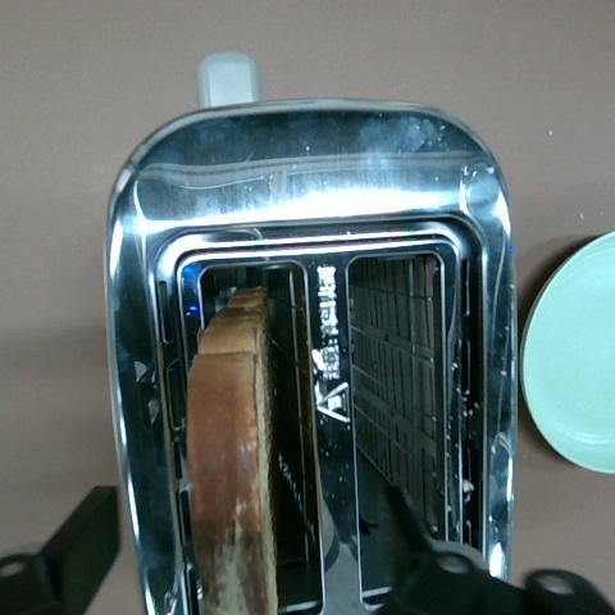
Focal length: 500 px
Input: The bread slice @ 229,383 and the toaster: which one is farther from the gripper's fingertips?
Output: toaster
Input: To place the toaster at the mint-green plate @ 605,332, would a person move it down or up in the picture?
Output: down
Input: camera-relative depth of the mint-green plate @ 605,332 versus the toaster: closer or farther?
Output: farther
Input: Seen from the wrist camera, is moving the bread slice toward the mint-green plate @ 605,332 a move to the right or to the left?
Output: right
